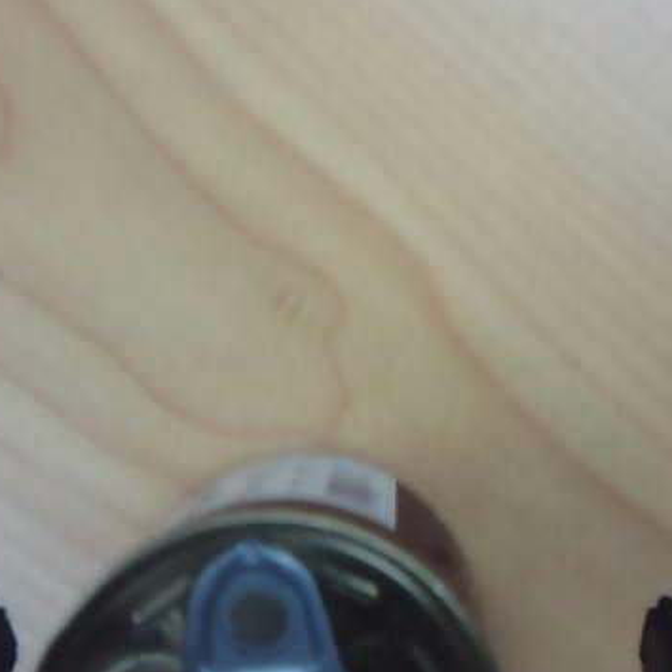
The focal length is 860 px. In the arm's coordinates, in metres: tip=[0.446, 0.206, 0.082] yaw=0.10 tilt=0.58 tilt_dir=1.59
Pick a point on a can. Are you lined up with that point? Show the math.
Can: at (298, 610)
Where the gripper would land: (328, 629)
Offset right in the image ≈ -0.003 m
Offset up in the image ≈ 0.002 m
Image right, in the arm's axes = (cos(yaw), sin(yaw)) = (cos(0.10), sin(0.10)) = (0.995, 0.100)
Image up, in the arm's axes = (-sin(yaw), cos(yaw)) = (-0.100, 0.995)
Move = offset right × image right + offset up × image up = -0.003 × (0.995, 0.100) + 0.002 × (-0.100, 0.995) = (-0.003, 0.002) m
Goal = tip + move = (0.446, 0.206) + (-0.003, 0.002) = (0.443, 0.208) m
Distance to move = √((-0.003)² + 0.002²) = 0.004 m
Lined up (within 0.02 m)? 0.004 < 0.02, so yes
